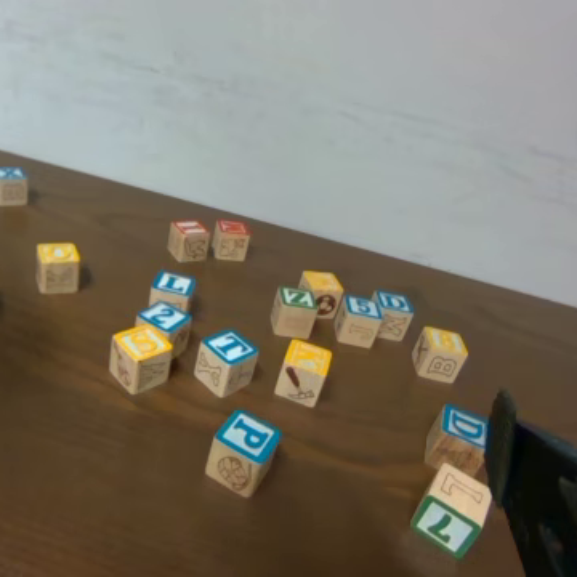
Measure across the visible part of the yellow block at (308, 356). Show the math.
Real span ≈ 3.1 cm
Edge pixels: (287, 350), (330, 364)
Span in the image = √((330 - 287)² + (364 - 350)²) = 45 px
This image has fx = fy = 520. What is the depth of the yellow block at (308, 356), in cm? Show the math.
Distance from the camera = focal length · real span / span in the image = 520 · 3.1 / 45 = 35.8 cm
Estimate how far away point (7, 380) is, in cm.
33.2
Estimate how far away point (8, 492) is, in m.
0.268
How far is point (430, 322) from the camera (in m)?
0.500
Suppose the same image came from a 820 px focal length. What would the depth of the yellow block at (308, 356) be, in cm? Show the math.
Distance from the camera = focal length · real span / span in the image = 820 · 3.1 / 45 = 56.5 cm
